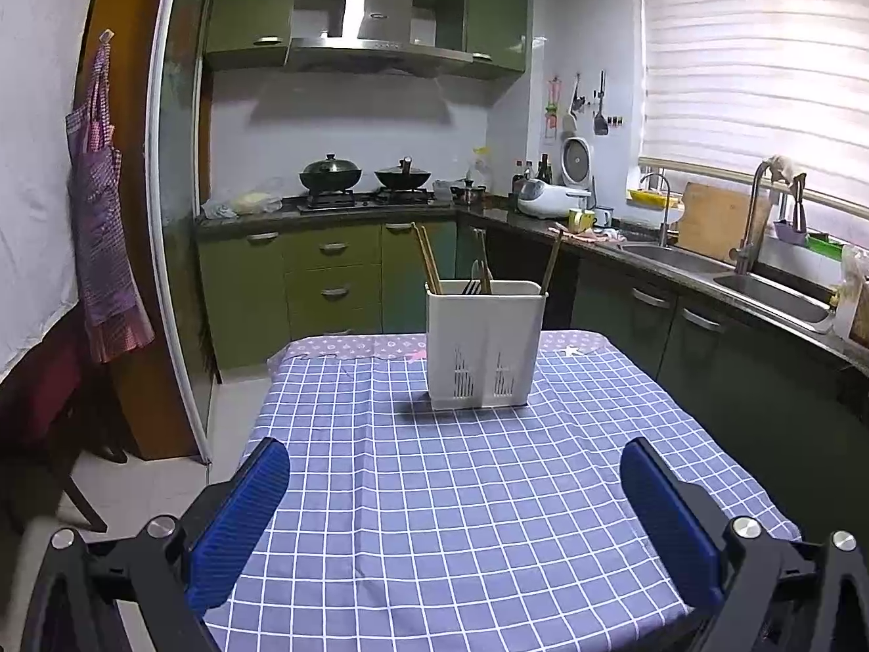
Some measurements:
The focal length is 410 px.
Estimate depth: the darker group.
505 millimeters or so.
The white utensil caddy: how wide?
139 millimeters, roughly.
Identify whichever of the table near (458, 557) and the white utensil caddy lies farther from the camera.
The white utensil caddy is further away.
